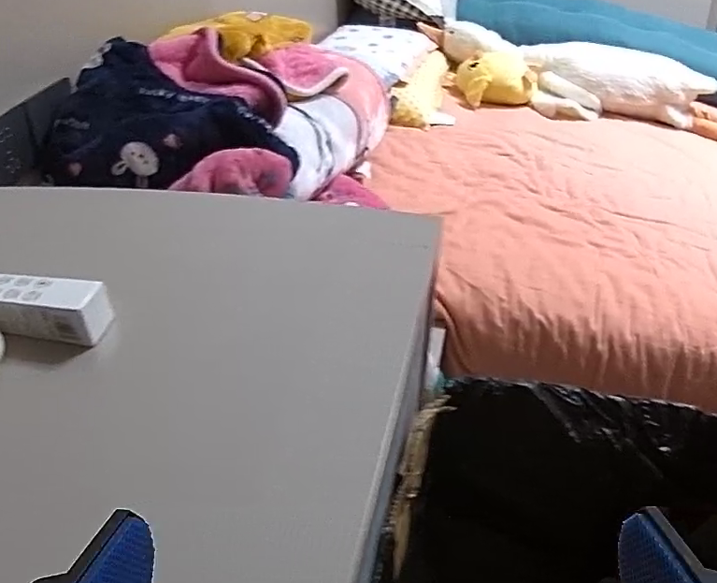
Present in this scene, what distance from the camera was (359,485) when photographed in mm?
228

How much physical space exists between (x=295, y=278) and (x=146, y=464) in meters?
0.143

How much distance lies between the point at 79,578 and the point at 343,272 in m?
0.271

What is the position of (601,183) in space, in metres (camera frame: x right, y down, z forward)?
(0.470, -0.222, 1.051)

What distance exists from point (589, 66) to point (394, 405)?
4.597 ft

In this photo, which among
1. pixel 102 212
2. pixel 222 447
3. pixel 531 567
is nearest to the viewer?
pixel 222 447

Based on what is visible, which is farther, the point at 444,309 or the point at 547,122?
the point at 547,122

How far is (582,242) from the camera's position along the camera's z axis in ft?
2.914

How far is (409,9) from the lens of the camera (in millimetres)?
1601

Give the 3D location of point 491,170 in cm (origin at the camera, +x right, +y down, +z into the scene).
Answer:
(24.8, -23.3, 106.5)

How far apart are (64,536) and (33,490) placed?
3.2 cm

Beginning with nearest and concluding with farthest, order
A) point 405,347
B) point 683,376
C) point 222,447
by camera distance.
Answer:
point 222,447 < point 405,347 < point 683,376

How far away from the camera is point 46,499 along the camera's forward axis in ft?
0.714

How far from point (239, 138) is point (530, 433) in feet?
1.290

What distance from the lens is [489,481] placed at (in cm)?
41.3

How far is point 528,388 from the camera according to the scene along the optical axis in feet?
1.260

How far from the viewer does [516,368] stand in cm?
78.4

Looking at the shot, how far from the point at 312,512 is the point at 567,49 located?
1539 millimetres

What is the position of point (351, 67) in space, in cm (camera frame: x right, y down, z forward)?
(-1.4, -37.7, 92.1)

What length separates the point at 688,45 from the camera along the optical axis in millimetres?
1504

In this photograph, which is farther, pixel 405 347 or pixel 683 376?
pixel 683 376

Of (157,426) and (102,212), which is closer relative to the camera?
(157,426)

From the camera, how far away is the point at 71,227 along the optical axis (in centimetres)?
39.6
